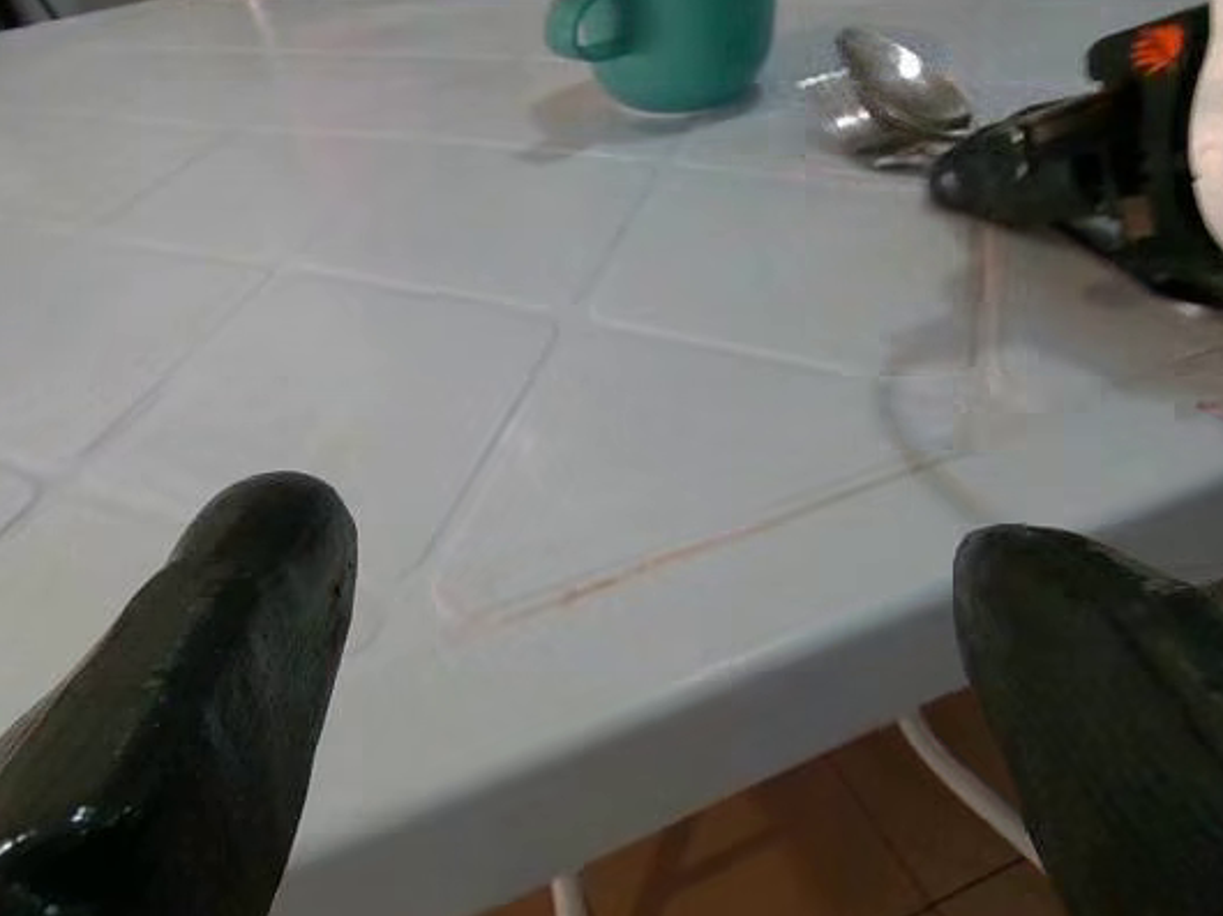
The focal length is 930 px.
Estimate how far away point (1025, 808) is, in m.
0.086
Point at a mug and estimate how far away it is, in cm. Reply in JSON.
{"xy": [668, 19], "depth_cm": 33.7}
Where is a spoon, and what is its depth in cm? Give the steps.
Position in the image: (903, 88)
Opposite edges: (878, 114), (921, 57)
Size in pixels = sqrt((921 - 878)^2 + (114 - 57)^2) = 71 px
Actual size: about 2.5 cm
Depth = focal length * actual size / size in pixels = 930 * 2.5 / 71 = 32.7 cm
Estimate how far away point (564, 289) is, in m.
0.276
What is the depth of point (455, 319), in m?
0.271
